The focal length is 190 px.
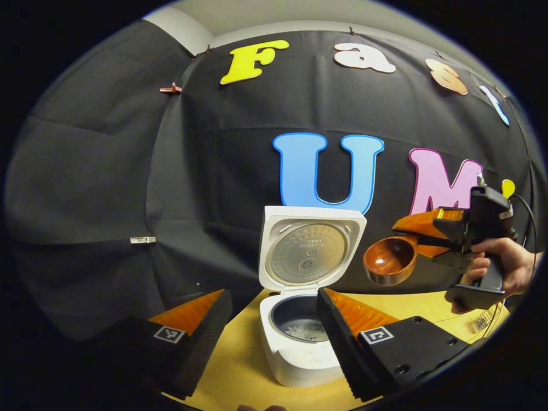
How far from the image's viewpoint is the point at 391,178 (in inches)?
18.09

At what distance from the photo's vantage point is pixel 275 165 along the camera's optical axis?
560mm

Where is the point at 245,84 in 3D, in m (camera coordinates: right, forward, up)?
(-0.105, 0.538, 0.516)

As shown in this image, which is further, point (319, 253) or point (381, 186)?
point (381, 186)

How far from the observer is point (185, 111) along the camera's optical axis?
61.1 centimetres

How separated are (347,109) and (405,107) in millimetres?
206

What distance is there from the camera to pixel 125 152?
45.2 cm

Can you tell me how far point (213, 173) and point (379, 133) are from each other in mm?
582

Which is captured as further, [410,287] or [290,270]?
[410,287]

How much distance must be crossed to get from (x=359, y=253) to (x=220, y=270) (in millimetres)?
559

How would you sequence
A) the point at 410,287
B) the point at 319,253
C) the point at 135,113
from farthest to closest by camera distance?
the point at 410,287
the point at 135,113
the point at 319,253

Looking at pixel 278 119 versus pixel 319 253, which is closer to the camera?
pixel 319 253

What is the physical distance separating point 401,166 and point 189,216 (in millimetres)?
769

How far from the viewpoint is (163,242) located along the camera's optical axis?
0.600 metres

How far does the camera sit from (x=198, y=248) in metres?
0.679

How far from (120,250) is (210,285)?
426 millimetres

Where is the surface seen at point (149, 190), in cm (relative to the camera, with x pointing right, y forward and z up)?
(-46.0, 56.5, 6.4)

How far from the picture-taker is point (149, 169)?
561 mm

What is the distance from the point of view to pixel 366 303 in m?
0.545

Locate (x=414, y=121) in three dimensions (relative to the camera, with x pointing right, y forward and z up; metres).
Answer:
(0.438, 0.389, 0.301)

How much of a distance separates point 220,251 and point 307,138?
584 millimetres

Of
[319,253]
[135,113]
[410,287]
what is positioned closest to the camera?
[319,253]

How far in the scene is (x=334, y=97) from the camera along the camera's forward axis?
1.520 ft
